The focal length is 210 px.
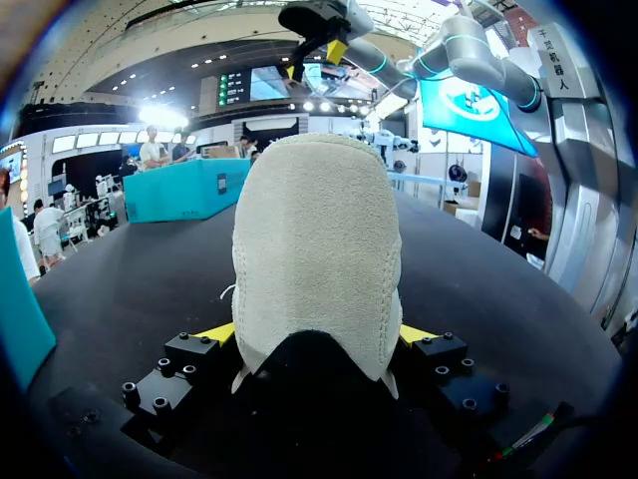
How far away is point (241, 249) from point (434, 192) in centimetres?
439.1

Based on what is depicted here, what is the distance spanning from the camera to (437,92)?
991 millimetres

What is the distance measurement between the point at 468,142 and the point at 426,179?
5.441 ft

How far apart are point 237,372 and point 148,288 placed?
18.3cm

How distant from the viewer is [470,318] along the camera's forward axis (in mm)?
145

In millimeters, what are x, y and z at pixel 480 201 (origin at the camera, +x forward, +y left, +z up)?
(1490, -1517, 403)

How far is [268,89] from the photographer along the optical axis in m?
4.630

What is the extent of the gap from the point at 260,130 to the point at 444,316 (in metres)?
6.366

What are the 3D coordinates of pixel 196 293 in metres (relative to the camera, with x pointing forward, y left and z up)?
(0.182, 0.120, -0.049)

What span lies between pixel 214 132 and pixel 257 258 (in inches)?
266.09

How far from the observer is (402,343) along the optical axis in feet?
0.256

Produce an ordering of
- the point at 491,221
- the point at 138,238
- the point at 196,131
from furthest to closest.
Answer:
1. the point at 196,131
2. the point at 491,221
3. the point at 138,238

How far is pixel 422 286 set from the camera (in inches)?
7.84

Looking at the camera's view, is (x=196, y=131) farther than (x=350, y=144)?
Yes

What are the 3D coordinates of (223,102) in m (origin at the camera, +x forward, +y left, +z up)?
(4.679, 2.715, 4.141)

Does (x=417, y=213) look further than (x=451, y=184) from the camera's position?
No

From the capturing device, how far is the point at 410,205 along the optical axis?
0.605 meters

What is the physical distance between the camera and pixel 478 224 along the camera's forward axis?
1.552 metres

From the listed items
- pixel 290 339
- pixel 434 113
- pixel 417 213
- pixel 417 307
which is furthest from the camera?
pixel 434 113

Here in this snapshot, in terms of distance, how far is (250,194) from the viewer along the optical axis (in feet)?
0.201

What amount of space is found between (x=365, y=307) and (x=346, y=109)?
20.486 ft

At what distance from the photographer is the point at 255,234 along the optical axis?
0.061 m
